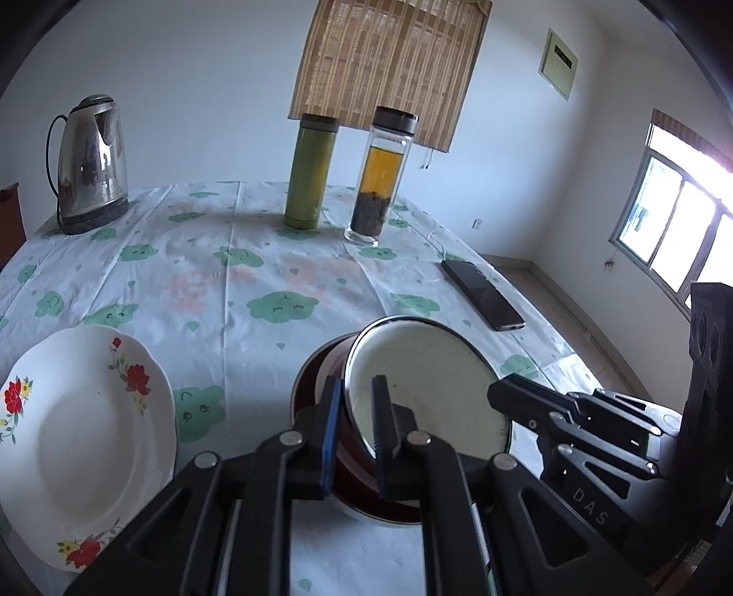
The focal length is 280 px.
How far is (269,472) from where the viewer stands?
6.2 cm

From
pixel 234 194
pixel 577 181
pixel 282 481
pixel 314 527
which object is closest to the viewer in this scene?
pixel 282 481

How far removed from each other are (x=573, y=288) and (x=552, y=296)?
28.6 centimetres

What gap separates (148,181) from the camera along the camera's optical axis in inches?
47.84

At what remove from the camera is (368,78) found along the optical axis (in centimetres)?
129.2

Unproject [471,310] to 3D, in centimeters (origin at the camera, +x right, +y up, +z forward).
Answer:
(15.6, 0.5, 36.5)

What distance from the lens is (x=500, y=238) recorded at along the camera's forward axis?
251.4 cm

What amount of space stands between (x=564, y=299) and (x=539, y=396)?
3.344 meters

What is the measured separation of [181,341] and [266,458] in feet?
0.637

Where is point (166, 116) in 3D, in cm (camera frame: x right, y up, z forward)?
(-108.8, 112.0, 101.1)

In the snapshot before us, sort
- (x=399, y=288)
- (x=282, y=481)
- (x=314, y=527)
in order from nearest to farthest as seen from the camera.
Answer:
(x=282, y=481) → (x=314, y=527) → (x=399, y=288)

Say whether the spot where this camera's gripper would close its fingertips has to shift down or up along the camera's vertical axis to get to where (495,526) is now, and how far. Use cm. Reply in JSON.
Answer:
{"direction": "down", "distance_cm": 1.9}

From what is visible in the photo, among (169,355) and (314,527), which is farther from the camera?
(169,355)

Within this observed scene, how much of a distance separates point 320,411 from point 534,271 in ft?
11.871

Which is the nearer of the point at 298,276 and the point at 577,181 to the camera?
the point at 298,276

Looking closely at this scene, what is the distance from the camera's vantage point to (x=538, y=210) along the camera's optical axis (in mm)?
2416

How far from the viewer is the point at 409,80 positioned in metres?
1.342

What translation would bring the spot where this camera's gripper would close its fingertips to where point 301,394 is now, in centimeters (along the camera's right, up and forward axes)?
(-2.9, -0.7, 0.9)

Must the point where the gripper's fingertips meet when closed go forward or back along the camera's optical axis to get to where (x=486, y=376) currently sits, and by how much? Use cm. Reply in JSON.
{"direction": "forward", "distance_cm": 3.0}

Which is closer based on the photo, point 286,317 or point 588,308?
point 286,317

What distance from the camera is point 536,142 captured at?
1853mm

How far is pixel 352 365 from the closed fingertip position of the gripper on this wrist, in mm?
11

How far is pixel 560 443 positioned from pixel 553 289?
343.2 centimetres

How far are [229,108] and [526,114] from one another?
2.315m

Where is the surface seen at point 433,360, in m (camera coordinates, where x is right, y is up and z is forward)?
(0.047, -0.029, 0.168)

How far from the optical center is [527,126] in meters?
1.731

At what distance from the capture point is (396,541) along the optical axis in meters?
0.133
